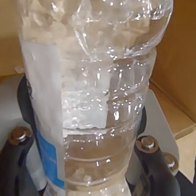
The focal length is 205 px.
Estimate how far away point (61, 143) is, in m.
0.09
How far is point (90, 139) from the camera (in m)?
0.09
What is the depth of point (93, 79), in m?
0.08
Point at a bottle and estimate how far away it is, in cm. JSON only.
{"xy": [89, 16], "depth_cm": 6.7}
